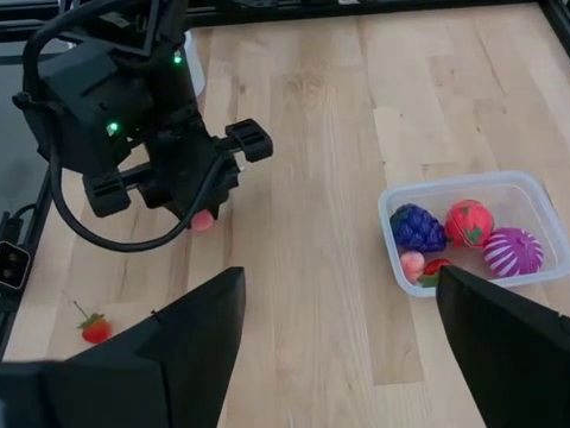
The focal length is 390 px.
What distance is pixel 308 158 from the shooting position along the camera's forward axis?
494 mm

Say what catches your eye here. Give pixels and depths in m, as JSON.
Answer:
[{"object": "tupperware", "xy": [479, 241], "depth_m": 0.371}]

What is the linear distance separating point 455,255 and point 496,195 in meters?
0.082

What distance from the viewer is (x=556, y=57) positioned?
547 millimetres

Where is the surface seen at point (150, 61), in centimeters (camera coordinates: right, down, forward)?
(-9.4, -10.6, 27.2)

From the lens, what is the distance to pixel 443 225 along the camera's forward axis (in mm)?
427

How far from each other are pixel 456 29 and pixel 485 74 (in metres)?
0.107

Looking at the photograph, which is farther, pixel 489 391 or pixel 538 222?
pixel 538 222

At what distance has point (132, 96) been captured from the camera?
0.274 metres

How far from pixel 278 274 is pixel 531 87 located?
1.452 feet

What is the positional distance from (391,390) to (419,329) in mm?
66

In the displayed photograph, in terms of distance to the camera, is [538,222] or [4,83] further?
[4,83]

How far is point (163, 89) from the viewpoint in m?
0.300

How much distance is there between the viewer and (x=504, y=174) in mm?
396

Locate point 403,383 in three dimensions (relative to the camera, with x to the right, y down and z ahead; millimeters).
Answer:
(112, 161, 357)

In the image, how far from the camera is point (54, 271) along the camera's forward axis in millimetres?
445

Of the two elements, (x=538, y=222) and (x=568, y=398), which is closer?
(x=568, y=398)

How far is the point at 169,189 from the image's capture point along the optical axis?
349mm
